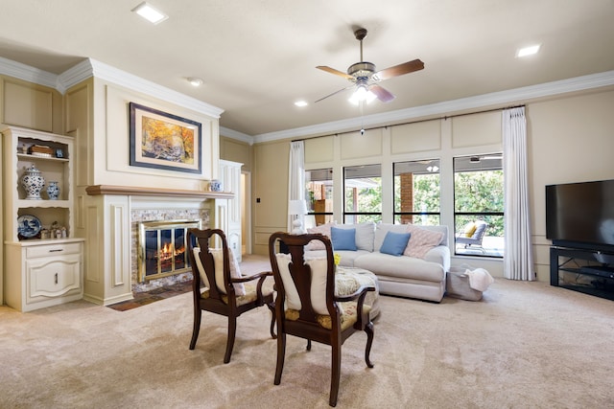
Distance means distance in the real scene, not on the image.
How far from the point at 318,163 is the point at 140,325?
4.69 meters

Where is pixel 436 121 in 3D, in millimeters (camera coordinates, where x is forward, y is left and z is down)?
(5480, -2342, -1504)

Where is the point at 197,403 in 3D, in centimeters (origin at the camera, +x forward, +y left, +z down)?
(179, 65, 118)

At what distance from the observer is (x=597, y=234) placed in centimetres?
392

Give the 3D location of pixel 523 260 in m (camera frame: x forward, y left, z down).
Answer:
(4.66, -3.32, 0.85)

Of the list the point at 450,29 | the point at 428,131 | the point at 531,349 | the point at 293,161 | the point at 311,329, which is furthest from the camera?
the point at 293,161

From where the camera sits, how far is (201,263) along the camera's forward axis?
7.89 feet

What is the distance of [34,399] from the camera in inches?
72.3

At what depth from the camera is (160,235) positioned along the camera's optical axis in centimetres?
450

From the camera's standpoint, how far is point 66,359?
2.33 meters

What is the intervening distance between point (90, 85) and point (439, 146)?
537cm

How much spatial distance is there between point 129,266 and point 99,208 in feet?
2.71

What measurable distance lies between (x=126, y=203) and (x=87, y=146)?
860 millimetres

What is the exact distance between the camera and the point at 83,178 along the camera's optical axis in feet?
12.8

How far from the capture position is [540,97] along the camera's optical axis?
15.3ft

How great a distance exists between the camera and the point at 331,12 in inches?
113

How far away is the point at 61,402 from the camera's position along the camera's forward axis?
1.81 m

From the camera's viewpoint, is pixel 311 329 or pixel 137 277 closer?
pixel 311 329

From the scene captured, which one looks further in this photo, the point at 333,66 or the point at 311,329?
the point at 333,66

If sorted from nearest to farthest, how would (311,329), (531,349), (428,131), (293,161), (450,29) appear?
(311,329), (531,349), (450,29), (428,131), (293,161)

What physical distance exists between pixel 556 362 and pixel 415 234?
89.6 inches

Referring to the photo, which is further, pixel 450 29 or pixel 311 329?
pixel 450 29

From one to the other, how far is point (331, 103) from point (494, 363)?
4420 millimetres
